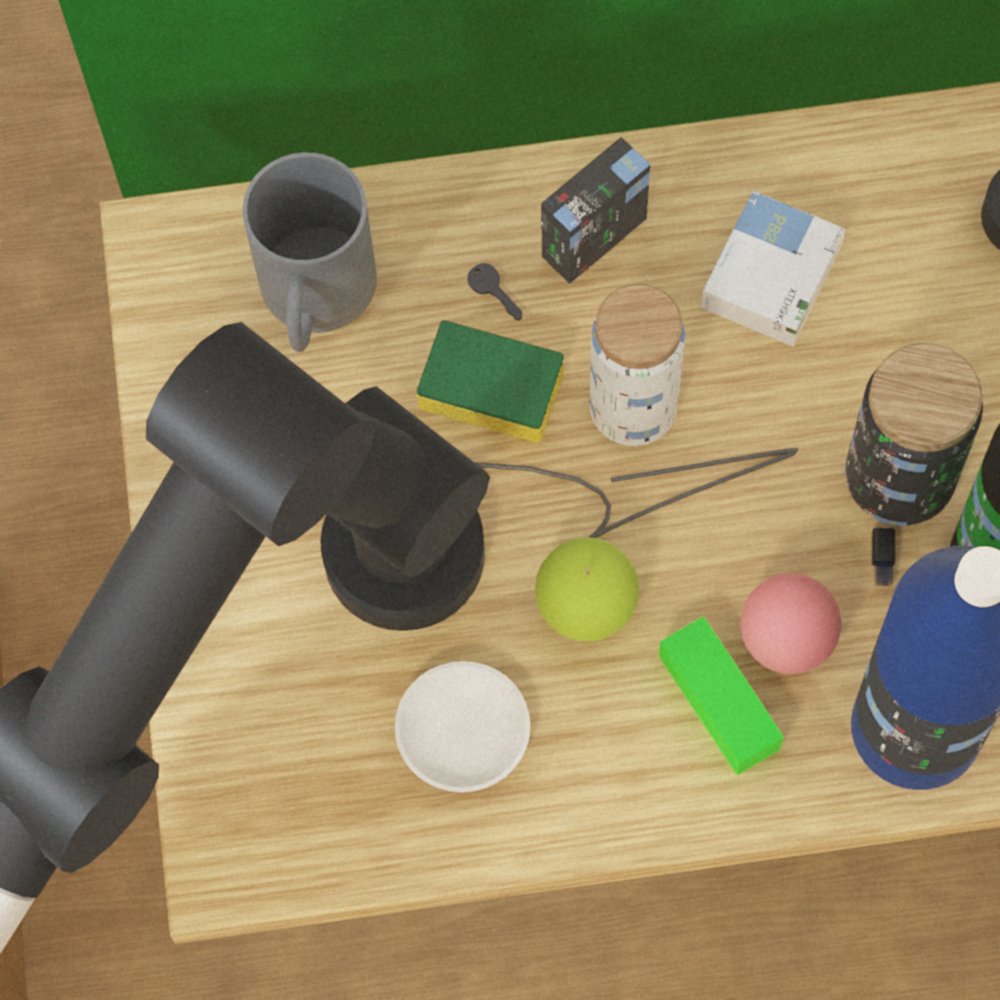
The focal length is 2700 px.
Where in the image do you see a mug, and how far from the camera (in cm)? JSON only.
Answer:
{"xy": [309, 227], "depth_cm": 193.4}

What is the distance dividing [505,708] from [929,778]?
282mm

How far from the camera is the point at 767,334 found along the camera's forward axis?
1.90 metres

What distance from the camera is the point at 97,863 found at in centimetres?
254.9

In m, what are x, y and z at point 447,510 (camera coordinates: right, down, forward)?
(-0.033, 0.007, 1.687)

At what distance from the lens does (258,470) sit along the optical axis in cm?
142.0

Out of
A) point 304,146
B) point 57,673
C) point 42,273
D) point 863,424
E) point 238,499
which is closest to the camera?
point 238,499

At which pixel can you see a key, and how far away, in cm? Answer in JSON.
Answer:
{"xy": [491, 286], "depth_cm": 191.6}

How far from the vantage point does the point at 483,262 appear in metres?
1.93

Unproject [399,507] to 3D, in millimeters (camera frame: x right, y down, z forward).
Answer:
(-61, 5, 1648)

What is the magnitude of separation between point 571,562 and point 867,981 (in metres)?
0.87

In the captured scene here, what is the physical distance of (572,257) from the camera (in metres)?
1.88

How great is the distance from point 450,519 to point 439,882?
24.7cm

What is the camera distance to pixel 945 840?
8.335 feet

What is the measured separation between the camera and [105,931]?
2526 millimetres

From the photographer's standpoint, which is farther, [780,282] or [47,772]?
[780,282]

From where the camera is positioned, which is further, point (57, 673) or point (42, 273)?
point (42, 273)

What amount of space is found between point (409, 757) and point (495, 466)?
0.719 feet

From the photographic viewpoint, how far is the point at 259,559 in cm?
185.1
